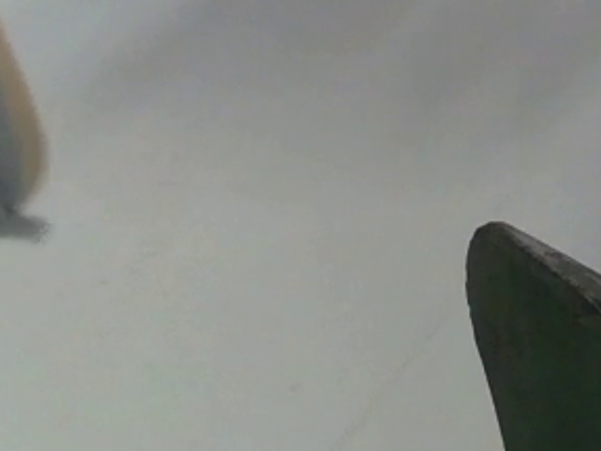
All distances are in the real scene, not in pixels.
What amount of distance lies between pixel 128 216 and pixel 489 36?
223mm

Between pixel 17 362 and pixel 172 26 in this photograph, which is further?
pixel 172 26

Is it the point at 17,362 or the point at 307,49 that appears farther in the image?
the point at 307,49

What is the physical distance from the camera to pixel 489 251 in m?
0.144

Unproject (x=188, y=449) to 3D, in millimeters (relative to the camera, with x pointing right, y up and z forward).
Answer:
(-50, -98, 403)

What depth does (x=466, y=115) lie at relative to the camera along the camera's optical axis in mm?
481

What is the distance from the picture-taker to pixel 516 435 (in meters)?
0.134

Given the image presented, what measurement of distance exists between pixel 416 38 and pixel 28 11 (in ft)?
0.747

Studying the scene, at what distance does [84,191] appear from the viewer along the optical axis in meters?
0.459

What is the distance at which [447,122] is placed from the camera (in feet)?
1.574

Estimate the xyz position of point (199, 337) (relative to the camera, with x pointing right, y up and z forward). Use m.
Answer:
(-0.049, -0.052, 0.425)

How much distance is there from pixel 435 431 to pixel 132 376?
13.7cm

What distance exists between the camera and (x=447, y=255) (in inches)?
17.52

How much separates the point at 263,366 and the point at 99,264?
0.316 ft

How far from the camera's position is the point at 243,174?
46.5 cm

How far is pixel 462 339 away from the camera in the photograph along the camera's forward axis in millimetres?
427

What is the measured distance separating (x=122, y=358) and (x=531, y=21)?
0.951 ft

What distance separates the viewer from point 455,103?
19.10 inches

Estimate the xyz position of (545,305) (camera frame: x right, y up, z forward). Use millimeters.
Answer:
(31, -10, 120)

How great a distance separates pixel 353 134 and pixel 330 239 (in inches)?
2.45

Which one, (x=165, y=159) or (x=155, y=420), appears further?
(x=165, y=159)
